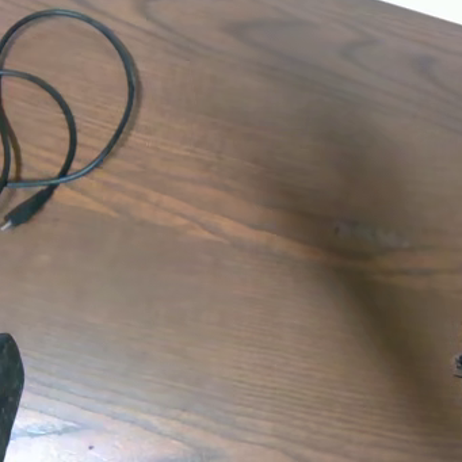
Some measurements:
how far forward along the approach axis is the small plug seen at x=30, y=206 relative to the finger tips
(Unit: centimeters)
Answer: ~29.8 centimeters.
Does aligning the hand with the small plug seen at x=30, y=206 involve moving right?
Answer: No.
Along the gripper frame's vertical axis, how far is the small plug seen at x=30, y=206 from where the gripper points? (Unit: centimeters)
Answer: Down: 8.9 centimeters.
